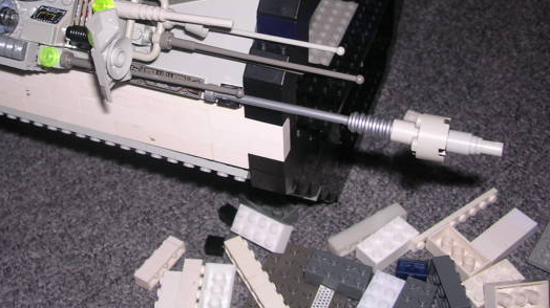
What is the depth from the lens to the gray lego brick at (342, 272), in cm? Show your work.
Opposite edges: (307, 262), (368, 285)
Physical span across the view ≈ 3.5 cm
Span in the image = √((368 - 307)² + (285 - 262)²) = 65 px
Focal length ≈ 740 px
Depth = focal length · physical span / span in the image = 740 · 3.5 / 65 = 39.8 cm
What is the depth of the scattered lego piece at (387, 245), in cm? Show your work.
Opposite edges: (362, 262), (412, 226)
Physical span across the view ≈ 3.4 cm
Span in the image = √((412 - 362)² + (262 - 226)²) = 62 px
Depth = focal length · physical span / span in the image = 740 · 3.4 / 62 = 40.6 cm
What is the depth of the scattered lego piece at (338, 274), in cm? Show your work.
Opposite edges: (307, 262), (367, 284)
Physical span across the view ≈ 3.5 cm
Span in the image = √((367 - 307)² + (284 - 262)²) = 64 px
Depth = focal length · physical span / span in the image = 740 · 3.5 / 64 = 40.5 cm
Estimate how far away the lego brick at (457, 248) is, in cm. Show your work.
Opposite edges: (434, 233), (477, 272)
Physical span across the view ≈ 3.1 cm
Span in the image = √((477 - 434)² + (272 - 233)²) = 58 px
Depth = focal length · physical span / span in the image = 740 · 3.1 / 58 = 39.6 cm
